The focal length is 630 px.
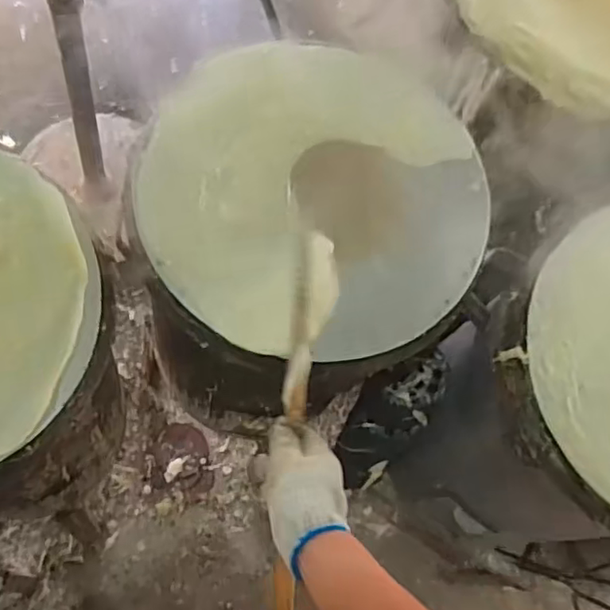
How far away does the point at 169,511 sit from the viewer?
131.8 cm

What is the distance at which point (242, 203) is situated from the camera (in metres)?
0.716

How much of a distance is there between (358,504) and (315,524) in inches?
40.23

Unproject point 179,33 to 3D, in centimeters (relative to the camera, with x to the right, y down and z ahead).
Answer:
(-39.5, -77.1, 201.6)

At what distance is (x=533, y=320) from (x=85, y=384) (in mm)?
488

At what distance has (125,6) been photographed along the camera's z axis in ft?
6.602

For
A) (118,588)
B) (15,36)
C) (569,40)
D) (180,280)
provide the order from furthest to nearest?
(15,36), (118,588), (569,40), (180,280)

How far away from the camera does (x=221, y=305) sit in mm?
677

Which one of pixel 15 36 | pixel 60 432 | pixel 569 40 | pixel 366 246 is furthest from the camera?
pixel 15 36

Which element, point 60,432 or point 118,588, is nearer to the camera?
point 60,432

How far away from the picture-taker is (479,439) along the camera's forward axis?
905 millimetres

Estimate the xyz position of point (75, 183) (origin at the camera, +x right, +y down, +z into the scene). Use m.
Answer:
(-0.575, -0.289, 1.566)

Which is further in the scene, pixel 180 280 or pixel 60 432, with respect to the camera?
pixel 180 280

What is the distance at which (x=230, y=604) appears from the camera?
128.0cm

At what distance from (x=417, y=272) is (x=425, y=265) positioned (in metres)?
0.012

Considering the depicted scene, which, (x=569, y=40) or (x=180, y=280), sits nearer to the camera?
(x=180, y=280)

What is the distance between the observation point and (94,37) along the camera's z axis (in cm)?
194.5

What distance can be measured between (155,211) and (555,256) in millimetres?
439

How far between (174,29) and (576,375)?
170.7 centimetres

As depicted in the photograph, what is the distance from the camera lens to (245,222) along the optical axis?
28.04 inches

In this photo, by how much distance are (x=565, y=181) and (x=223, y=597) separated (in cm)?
103.8

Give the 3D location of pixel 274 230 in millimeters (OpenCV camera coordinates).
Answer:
(-40, -73, 714)

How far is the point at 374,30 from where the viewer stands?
79.84 inches
